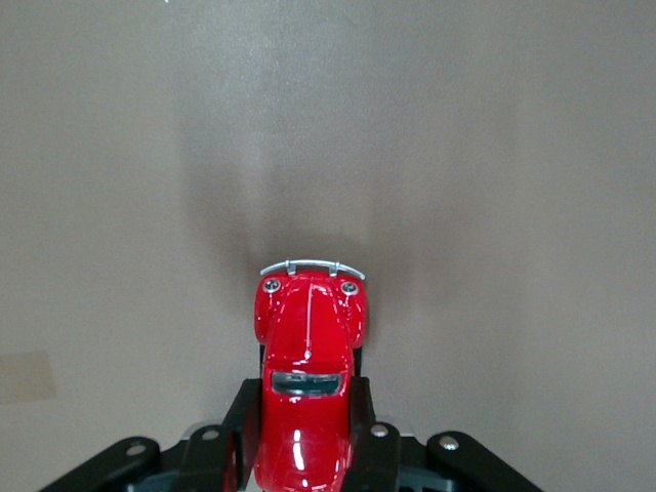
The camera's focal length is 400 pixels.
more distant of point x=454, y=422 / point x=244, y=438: point x=454, y=422
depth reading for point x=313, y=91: 6.3 in
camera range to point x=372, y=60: 6.2 in
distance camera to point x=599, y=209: 6.6 in
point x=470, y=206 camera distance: 6.6 in
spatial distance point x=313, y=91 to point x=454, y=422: 6.3 in
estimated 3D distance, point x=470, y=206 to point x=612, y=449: 5.3 in
